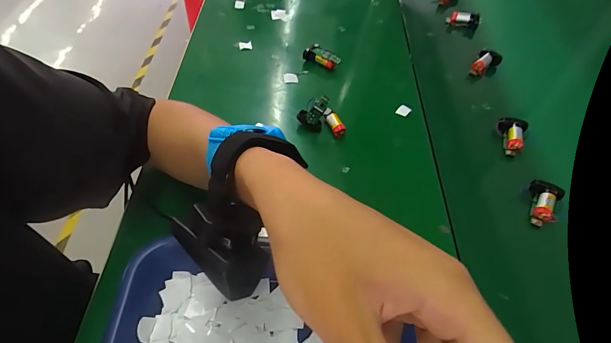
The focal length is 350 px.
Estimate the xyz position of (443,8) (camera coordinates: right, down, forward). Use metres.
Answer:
(0.260, -0.306, 0.662)

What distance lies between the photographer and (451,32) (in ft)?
2.04

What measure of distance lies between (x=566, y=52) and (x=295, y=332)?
0.82 meters

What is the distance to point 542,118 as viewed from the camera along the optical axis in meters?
0.84

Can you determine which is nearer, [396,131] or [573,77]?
[396,131]

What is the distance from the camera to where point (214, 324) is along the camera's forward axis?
0.978 feet

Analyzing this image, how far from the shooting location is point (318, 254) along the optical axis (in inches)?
5.72

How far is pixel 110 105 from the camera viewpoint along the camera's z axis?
277mm

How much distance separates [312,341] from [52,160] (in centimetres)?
23.7

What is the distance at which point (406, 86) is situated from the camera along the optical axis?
0.50m

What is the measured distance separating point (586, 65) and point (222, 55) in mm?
752

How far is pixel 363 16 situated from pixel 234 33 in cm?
21.9

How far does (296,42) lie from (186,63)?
0.17 meters

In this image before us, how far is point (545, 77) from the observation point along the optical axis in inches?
31.12

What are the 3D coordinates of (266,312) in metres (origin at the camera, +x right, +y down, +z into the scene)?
(-0.034, 0.122, 0.305)

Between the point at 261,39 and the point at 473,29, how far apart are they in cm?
36.5

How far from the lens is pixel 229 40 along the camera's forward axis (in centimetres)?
54.6

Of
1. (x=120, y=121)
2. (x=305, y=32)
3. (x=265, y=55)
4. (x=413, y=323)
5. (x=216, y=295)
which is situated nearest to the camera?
(x=413, y=323)

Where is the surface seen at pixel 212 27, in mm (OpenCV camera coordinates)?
(-149, -233, 567)

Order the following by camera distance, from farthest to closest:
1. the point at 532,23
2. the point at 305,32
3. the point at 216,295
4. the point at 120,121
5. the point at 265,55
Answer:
the point at 532,23, the point at 305,32, the point at 265,55, the point at 216,295, the point at 120,121

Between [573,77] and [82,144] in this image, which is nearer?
[82,144]

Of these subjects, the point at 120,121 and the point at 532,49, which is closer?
the point at 120,121

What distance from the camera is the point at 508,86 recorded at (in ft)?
2.72
